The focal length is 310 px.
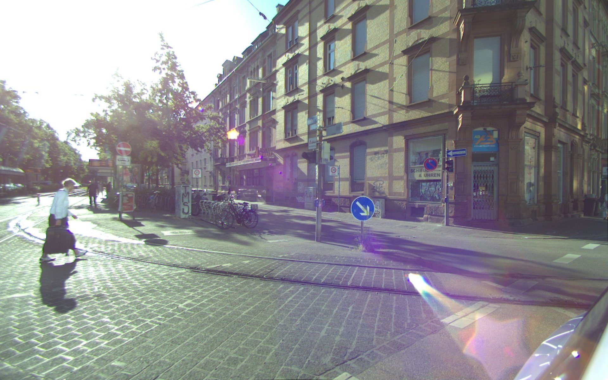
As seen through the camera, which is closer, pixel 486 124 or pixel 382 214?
pixel 486 124

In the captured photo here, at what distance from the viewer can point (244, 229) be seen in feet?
41.7

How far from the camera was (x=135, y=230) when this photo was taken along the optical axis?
11763mm

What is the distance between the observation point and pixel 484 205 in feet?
45.1

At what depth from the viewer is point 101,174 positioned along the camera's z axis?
30435mm

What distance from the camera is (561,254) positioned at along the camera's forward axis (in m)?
7.46

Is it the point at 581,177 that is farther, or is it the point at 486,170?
the point at 581,177

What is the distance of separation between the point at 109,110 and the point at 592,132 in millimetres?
41598

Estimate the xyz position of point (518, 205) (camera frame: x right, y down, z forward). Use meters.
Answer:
(9.13, 0.74, 13.14)

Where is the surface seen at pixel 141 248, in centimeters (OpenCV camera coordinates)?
(-420, 159, 833)

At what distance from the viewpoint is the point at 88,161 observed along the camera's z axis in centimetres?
2391

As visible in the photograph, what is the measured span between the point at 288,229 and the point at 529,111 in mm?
10625

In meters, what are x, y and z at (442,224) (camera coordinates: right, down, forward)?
(6.45, 1.64, 14.26)

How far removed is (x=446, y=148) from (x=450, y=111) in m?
1.57

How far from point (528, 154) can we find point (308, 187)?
540 inches

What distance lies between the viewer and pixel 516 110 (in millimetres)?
12689

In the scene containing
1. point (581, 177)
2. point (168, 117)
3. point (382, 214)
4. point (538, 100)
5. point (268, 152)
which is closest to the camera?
point (538, 100)

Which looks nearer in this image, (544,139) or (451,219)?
(451,219)

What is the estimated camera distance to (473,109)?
12.8 m

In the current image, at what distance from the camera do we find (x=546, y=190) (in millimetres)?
15182

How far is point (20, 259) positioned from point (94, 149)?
34486mm

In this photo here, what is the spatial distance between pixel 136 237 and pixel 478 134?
14109mm

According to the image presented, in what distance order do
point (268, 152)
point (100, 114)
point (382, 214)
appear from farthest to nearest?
point (100, 114) > point (268, 152) > point (382, 214)
